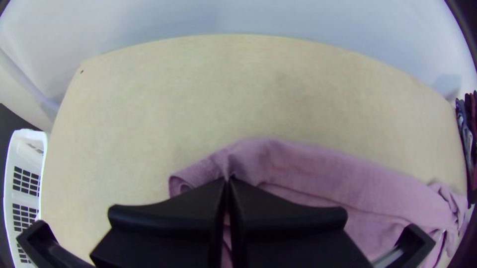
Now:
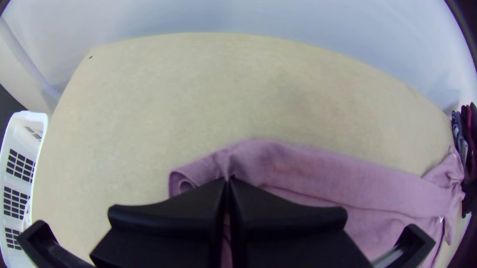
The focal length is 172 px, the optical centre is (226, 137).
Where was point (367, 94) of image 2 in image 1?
[370, 92]
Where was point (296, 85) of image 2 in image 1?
[294, 89]
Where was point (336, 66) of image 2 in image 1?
[336, 62]
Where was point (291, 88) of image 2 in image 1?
[289, 93]
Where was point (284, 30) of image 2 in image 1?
[279, 25]
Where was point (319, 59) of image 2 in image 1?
[318, 56]
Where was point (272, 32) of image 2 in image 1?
[266, 28]
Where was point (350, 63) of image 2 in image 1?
[351, 57]
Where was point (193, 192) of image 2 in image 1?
on the gripper
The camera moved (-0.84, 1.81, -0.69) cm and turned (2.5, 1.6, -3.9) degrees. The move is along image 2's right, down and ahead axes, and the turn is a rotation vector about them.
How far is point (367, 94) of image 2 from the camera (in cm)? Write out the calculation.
In image 1: (370, 92)
Lens distortion: too large to triangulate
Depth by eye ≈ 15.4 cm
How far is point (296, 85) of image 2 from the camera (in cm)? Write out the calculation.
In image 1: (294, 89)
Lens distortion: too large to triangulate
Depth by eye ≈ 15.5 cm
